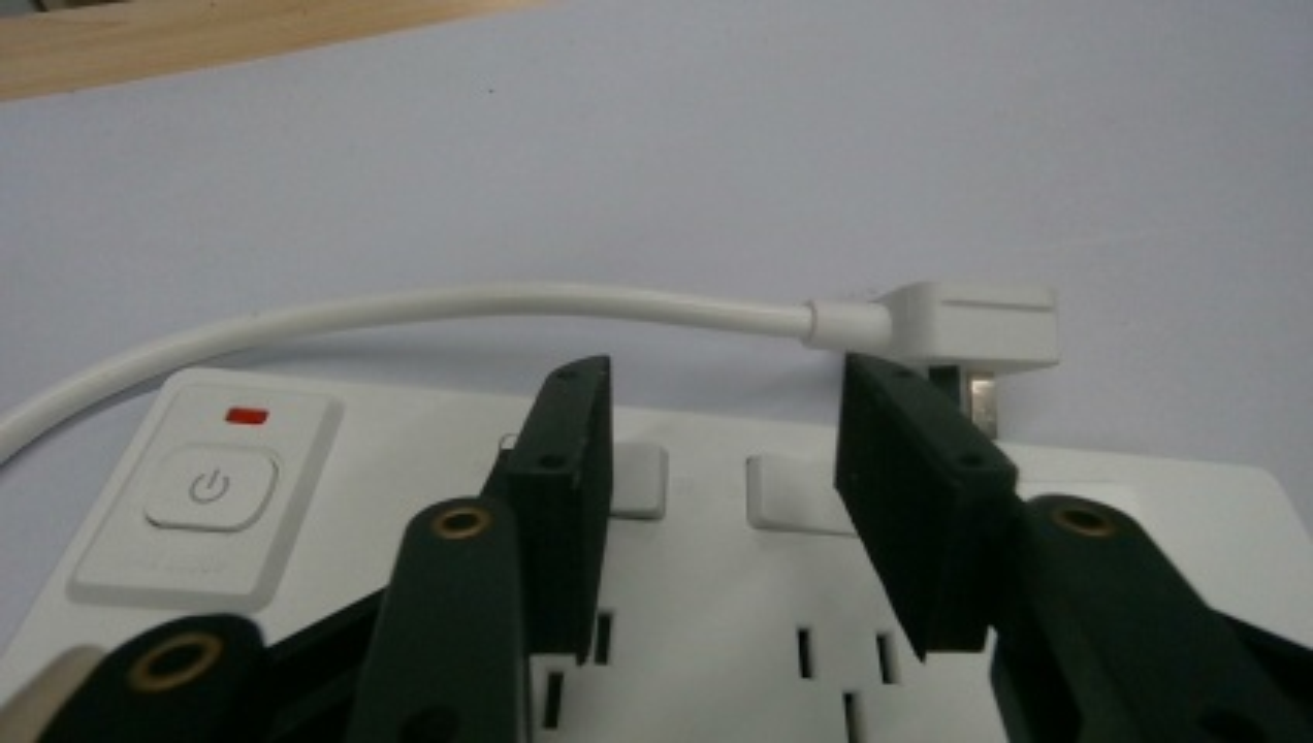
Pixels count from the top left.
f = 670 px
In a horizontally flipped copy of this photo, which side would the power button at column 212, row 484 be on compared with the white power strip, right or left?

right

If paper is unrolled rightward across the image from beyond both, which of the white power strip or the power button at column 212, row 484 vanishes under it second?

the white power strip

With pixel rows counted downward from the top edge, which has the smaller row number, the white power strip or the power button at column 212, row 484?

the power button

